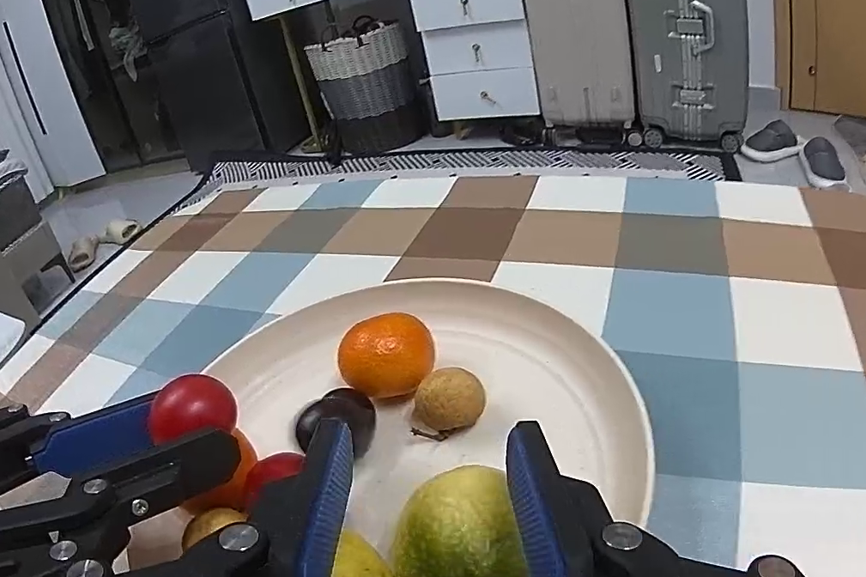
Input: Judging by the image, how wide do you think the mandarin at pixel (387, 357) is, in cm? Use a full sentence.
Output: The true width of the mandarin at pixel (387, 357) is 4.6 centimetres.
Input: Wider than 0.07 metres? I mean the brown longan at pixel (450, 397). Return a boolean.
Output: False
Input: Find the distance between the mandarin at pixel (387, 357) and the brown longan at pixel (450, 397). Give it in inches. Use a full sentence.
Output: The mandarin at pixel (387, 357) and the brown longan at pixel (450, 397) are 1.4 inches apart.
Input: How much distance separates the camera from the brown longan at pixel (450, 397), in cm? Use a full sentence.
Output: The brown longan at pixel (450, 397) sits 21.8 centimetres from the camera.
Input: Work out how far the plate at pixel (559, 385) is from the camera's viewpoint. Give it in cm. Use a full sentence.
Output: From the viewpoint of this photo, the plate at pixel (559, 385) is 23.0 centimetres away.
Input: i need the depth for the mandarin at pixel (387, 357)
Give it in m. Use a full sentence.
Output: In this image, the depth of the mandarin at pixel (387, 357) is roughly 0.234 metres.
